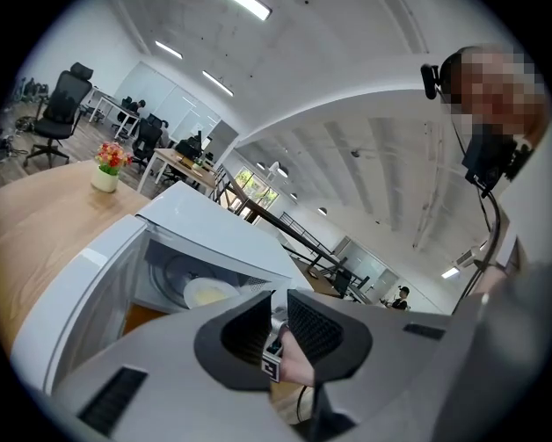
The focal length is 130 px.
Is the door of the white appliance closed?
No, its door is open.

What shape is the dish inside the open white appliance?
The dish is round.

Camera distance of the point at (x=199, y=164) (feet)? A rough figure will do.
6 feet

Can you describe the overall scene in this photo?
A gripper with dark jaws is in front of an open white appliance that looks like a microwave, standing on a wooden table. Behind it is a bright, white-walled room with desks, black office chairs and ceiling lights. A person whose face is pixelated is at the upper right.

